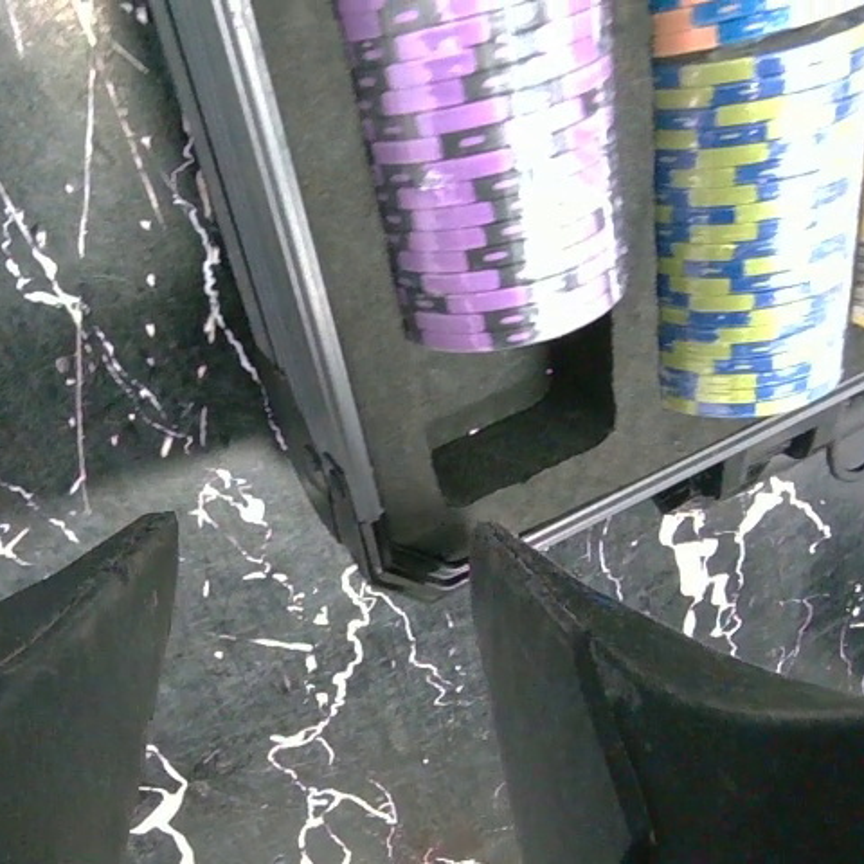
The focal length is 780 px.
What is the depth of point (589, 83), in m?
0.106
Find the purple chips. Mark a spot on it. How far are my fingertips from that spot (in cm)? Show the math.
Where the fingertips would meet: pixel (318, 532), depth ~ 14.9 cm
Purple chips: pixel (492, 180), depth ~ 10.8 cm
Ahead = object depth - fingertip depth = 10.8 - 14.9 = -4.1 cm
Right of the fingertips ~ 2.5 cm
Down from the fingertips ~ -5.4 cm
Distance = sqrt(ahead**2 + right**2 + down**2) = sqrt((-4.1)**2 + 2.5**2 + (-5.4)**2) = 7.2 cm
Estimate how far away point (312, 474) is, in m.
0.163
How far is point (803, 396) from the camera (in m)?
0.147
